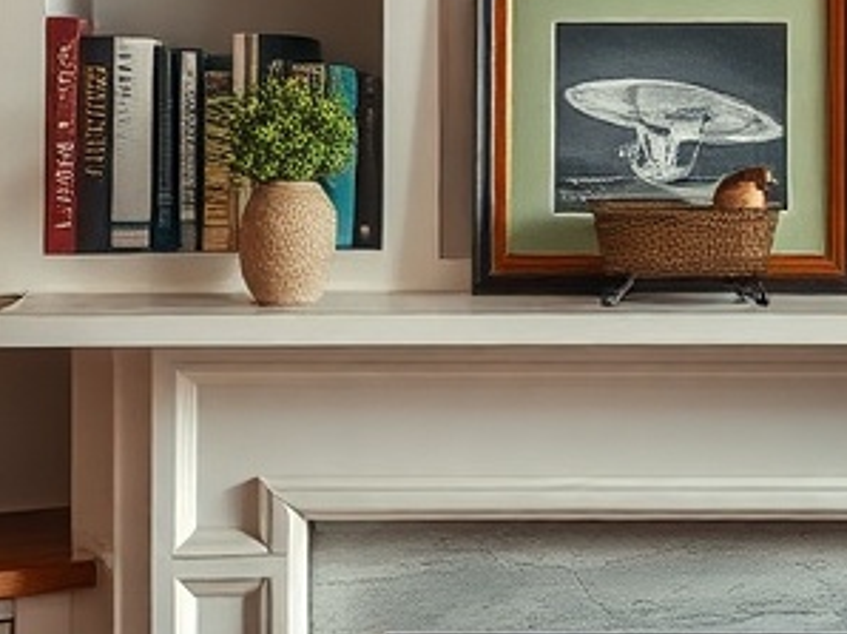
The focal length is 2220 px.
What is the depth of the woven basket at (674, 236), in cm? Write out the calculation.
Edges: (595, 241), (773, 241)
Real size ≈ 21.4 cm
Size in pixels = 773 − 595 = 178 px
Depth = focal length × real size ÷ size in pixels = 2220 × 21.4 ÷ 178 = 266.9 cm
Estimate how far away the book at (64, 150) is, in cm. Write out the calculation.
Edges: (65, 15), (64, 255)
Real size ≈ 31.1 cm
Size in pixels = √((65 − 64)² + (255 − 15)²) = 240 px
Depth = focal length × real size ÷ size in pixels = 2220 × 31.1 ÷ 240 = 287.7 cm
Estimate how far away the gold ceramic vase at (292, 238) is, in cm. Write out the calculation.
Edges: (286, 181), (286, 311)
Real size ≈ 15.7 cm
Size in pixels = 311 − 181 = 130 px
Depth = focal length × real size ÷ size in pixels = 2220 × 15.7 ÷ 130 = 268.1 cm
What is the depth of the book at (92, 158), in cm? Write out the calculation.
Edges: (97, 35), (92, 252)
Real size ≈ 28.4 cm
Size in pixels = √((97 − 92)² + (252 − 35)²) = 217 px
Depth = focal length × real size ÷ size in pixels = 2220 × 28.4 ÷ 217 = 290.5 cm
